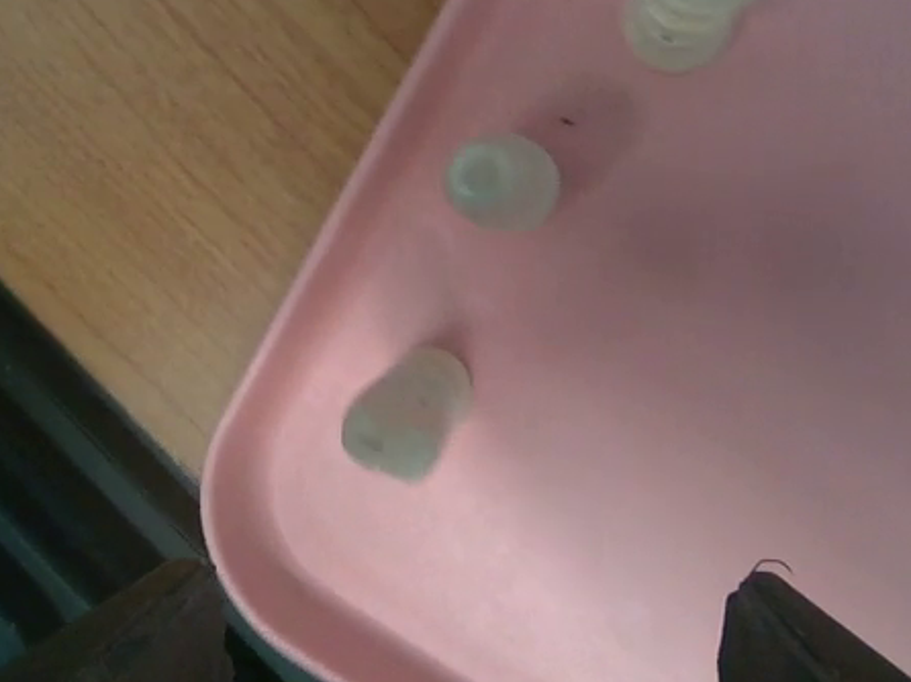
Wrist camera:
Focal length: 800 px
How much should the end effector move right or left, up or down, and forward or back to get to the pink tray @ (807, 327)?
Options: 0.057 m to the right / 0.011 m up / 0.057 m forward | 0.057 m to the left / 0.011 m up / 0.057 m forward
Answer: 0.057 m to the right / 0.011 m up / 0.057 m forward
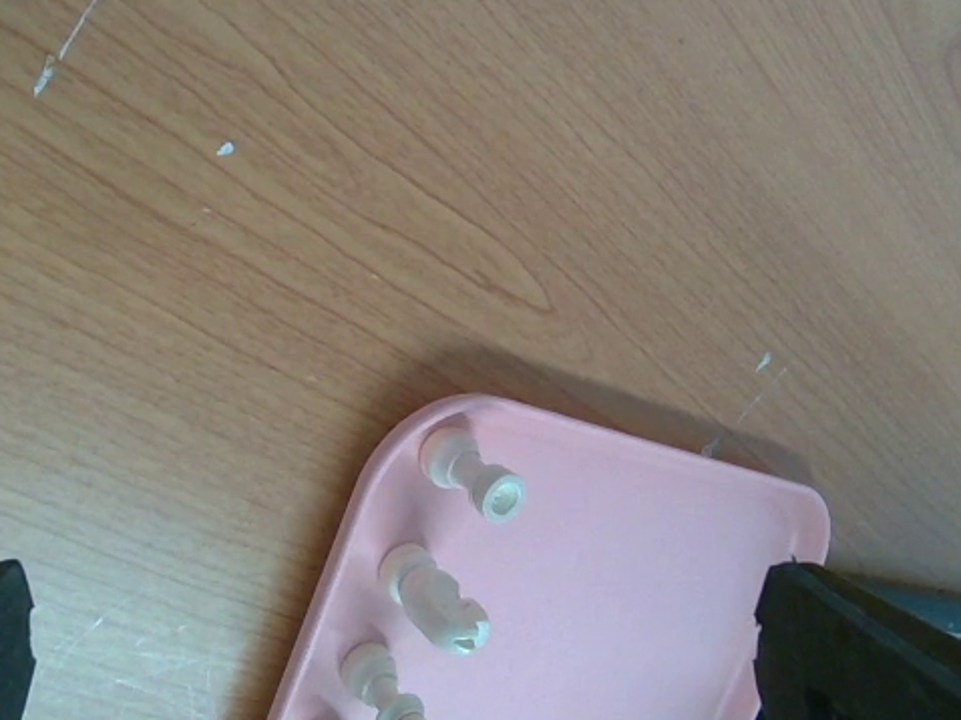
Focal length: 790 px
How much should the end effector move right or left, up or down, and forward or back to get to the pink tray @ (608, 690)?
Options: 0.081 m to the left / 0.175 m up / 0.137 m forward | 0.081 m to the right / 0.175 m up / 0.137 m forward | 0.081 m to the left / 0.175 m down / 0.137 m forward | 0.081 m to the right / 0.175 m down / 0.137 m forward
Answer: 0.081 m to the right / 0.175 m down / 0.137 m forward
